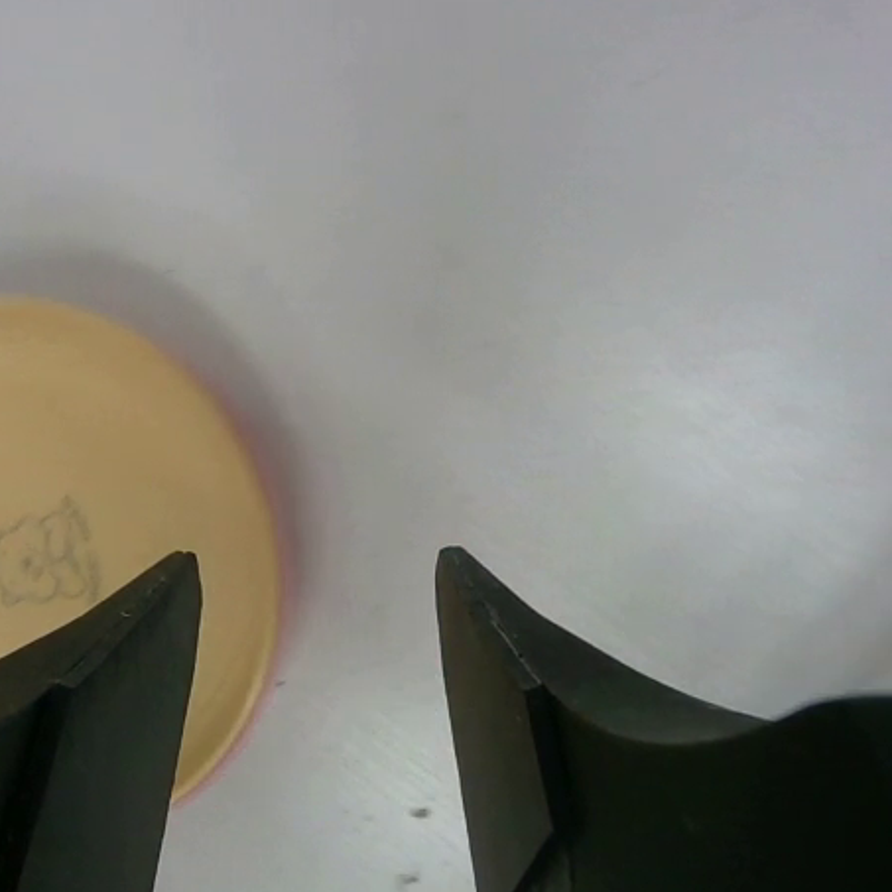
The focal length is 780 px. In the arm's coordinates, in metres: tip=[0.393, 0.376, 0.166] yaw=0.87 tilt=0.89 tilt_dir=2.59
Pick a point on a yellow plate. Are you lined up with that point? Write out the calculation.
Yellow plate: pixel (0, 457)
Spot straight below the gripper: (398, 518)
Offset right in the picture ~ -0.141 m
Offset up in the picture ~ 0.023 m
Picture right, in the arm's axes = (cos(yaw), sin(yaw)) = (cos(0.87), sin(0.87)) = (0.645, 0.764)
Picture up, in the arm's axes = (-sin(yaw), cos(yaw)) = (-0.764, 0.645)
Move = offset right * picture right + offset up * picture up = -0.141 * (0.645, 0.764) + 0.023 * (-0.764, 0.645) = (-0.109, -0.093) m
Goal = tip + move = (0.393, 0.376) + (-0.109, -0.093) = (0.284, 0.283) m
Distance to move = sqrt((-0.109)**2 + (-0.093)**2) = 0.143 m
Lined up (within 0.02 m)? 0.143 >= 0.02, so no
